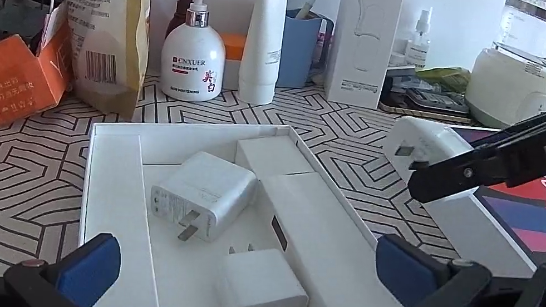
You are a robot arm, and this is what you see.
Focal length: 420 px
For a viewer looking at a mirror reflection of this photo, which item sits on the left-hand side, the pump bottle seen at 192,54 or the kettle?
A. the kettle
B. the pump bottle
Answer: A.
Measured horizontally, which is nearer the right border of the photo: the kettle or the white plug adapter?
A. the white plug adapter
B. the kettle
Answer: B.
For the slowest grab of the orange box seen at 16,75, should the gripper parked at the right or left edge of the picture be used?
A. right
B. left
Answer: A.
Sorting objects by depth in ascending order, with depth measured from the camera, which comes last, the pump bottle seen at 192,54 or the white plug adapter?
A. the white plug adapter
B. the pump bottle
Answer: B.
